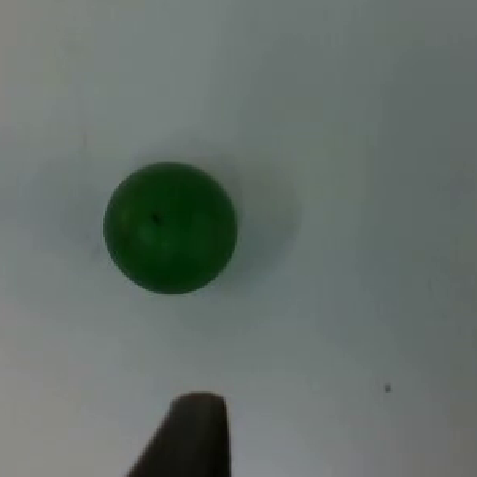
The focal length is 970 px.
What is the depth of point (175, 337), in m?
0.344
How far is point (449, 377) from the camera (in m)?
0.337
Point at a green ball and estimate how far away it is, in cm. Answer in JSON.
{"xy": [170, 226], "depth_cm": 31.2}
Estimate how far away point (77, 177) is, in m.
0.357
